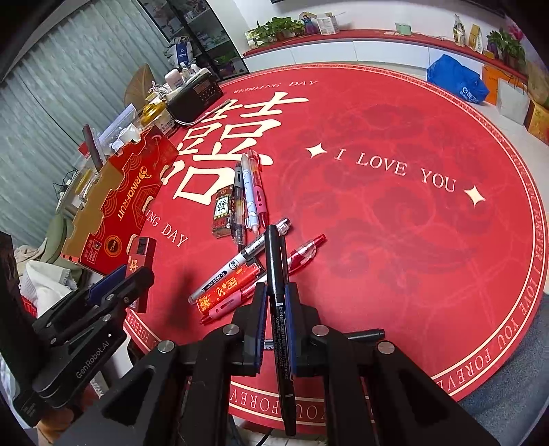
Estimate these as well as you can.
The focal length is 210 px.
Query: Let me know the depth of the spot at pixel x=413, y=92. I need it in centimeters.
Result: Depth: 24.0 centimeters.
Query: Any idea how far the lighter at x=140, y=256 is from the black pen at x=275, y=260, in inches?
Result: About 5.0 inches.
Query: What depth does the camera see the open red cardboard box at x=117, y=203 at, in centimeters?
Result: The open red cardboard box at x=117, y=203 sits about 26.7 centimeters away.
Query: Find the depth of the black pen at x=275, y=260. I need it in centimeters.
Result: 12.5 centimeters or so.
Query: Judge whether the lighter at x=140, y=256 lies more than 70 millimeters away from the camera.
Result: yes
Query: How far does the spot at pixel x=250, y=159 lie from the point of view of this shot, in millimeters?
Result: Roughly 267 millimeters.
